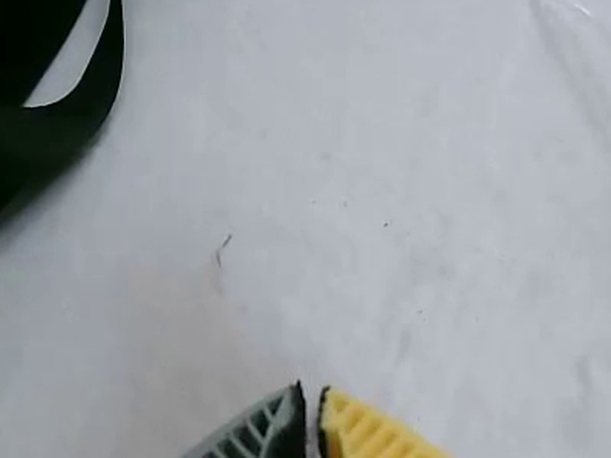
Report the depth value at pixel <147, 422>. 21.7 centimetres.
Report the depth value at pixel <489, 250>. 21.7 centimetres.
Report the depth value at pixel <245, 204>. 25.5 centimetres.
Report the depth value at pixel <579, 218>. 21.4 centimetres.
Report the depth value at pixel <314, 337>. 21.7 centimetres.
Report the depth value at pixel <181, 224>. 25.8 centimetres.
